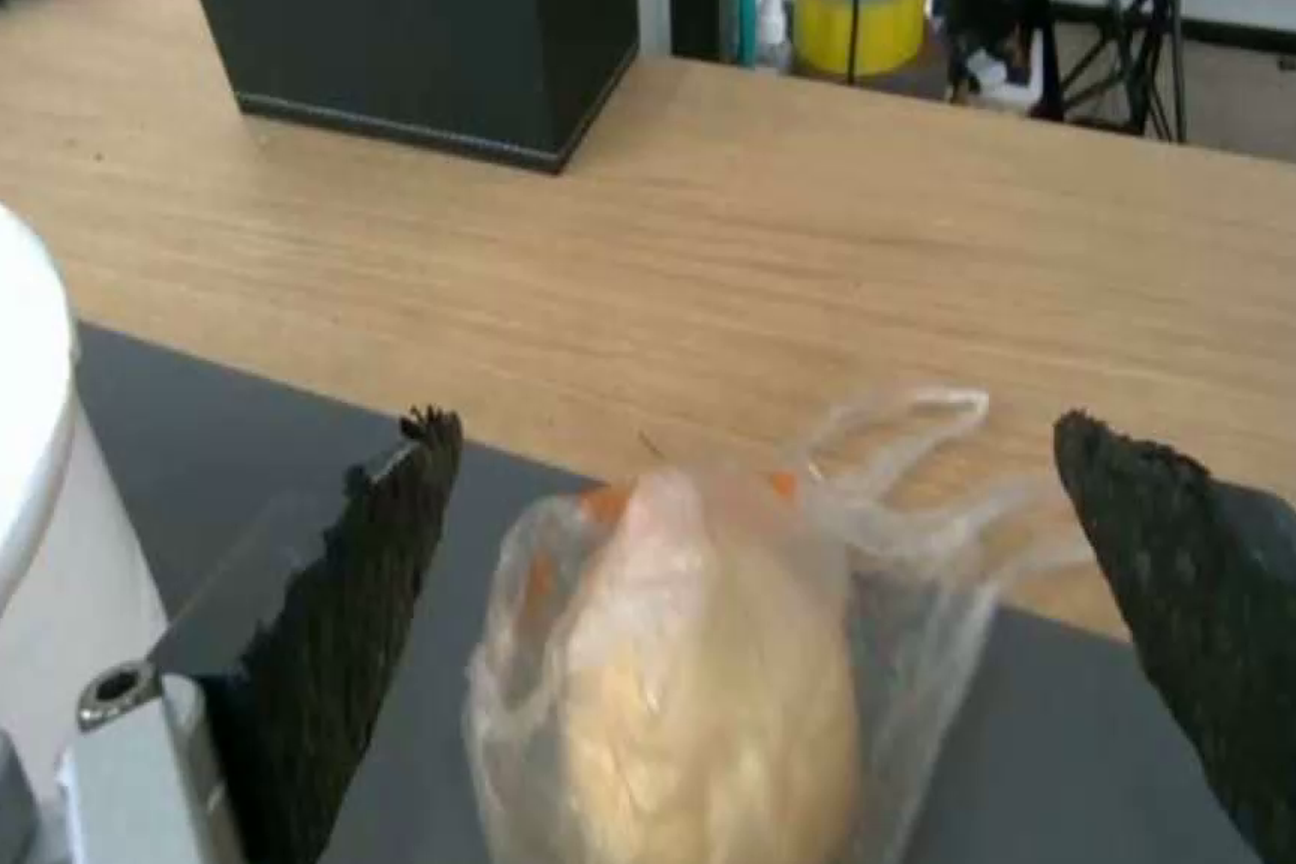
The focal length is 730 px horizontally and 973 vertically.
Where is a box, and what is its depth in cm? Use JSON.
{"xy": [459, 24], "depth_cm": 34.8}
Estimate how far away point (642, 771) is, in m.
0.153
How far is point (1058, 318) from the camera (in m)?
0.304
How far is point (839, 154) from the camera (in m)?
0.380
